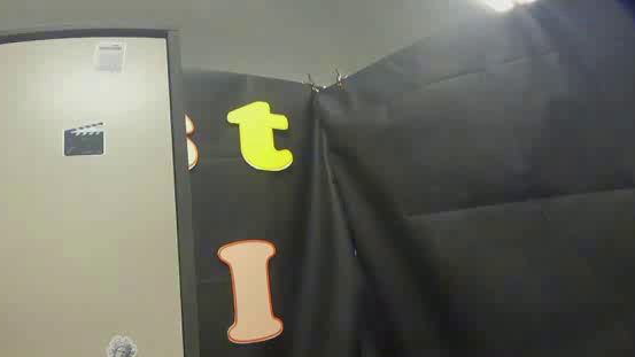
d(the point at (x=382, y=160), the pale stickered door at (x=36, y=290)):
82.2 centimeters
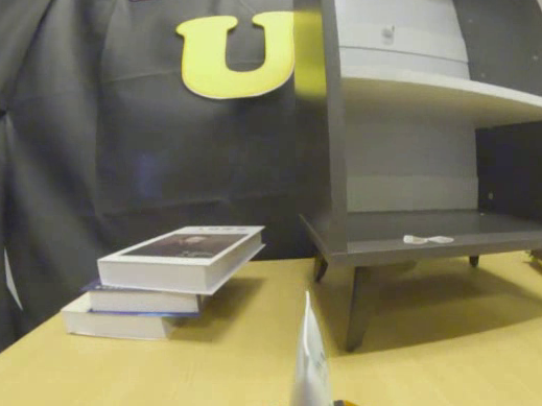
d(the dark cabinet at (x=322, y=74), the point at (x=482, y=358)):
39.8 centimeters
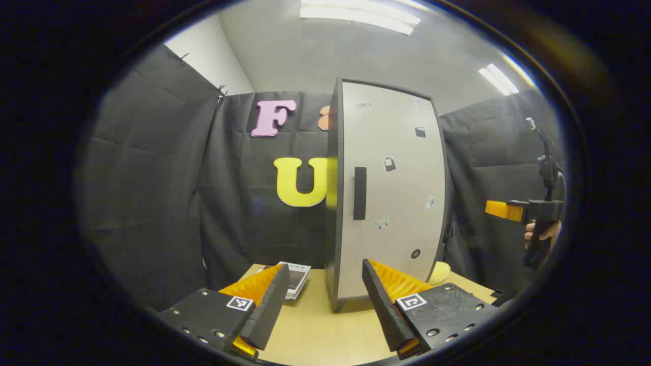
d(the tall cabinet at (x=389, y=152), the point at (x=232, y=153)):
92.5 centimeters
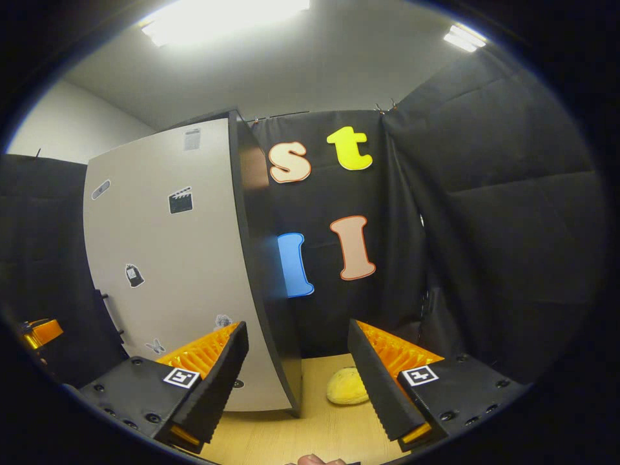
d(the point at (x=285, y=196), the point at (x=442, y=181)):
65.1 centimeters
